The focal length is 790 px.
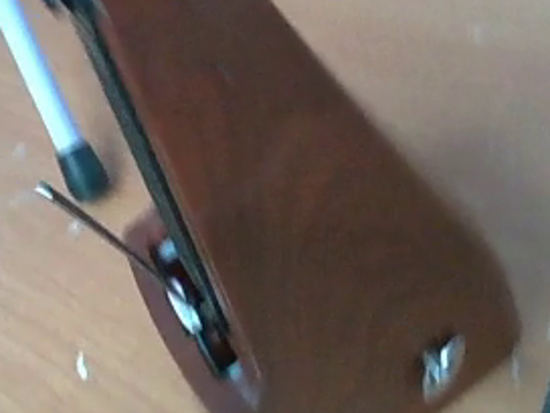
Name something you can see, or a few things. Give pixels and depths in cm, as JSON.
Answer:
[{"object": "black cap", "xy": [81, 169], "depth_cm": 35.6}, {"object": "metronome", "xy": [290, 237], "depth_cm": 19.6}]

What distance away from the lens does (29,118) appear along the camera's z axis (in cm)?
41.4

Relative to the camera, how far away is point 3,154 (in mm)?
405

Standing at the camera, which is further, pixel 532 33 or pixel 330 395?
pixel 532 33

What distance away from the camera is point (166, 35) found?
0.15 metres

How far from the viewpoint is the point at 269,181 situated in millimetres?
184

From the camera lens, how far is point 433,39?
36.0 cm

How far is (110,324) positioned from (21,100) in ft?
0.52

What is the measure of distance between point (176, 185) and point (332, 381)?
0.09m

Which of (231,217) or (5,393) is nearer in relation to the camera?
(231,217)

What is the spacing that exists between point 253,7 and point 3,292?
24.5cm

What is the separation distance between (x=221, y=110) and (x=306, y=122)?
0.072 ft

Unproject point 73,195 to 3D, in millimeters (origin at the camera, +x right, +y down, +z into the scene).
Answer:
(-94, -5, 364)

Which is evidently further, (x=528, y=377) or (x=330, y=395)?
(x=528, y=377)

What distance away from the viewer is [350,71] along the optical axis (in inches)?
14.36

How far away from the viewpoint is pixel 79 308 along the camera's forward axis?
0.34 meters

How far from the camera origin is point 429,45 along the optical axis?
360 millimetres

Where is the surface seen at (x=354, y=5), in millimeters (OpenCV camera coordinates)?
(38, -98, 386)
